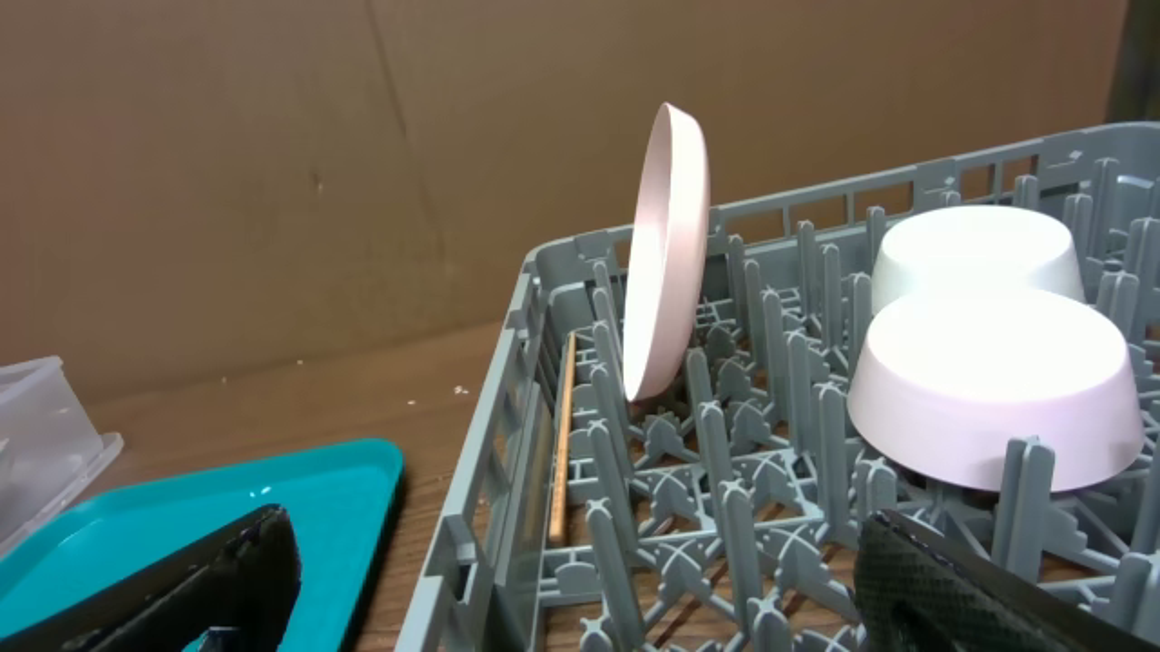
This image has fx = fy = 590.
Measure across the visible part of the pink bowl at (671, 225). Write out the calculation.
Physical size: about 15.6 cm
Opposite edges: (649, 396), (684, 114)
Apparent size = sqrt((684 - 649)^2 + (396 - 114)^2) = 284 px
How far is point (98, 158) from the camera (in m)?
0.573
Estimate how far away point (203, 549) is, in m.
0.076
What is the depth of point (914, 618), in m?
0.080
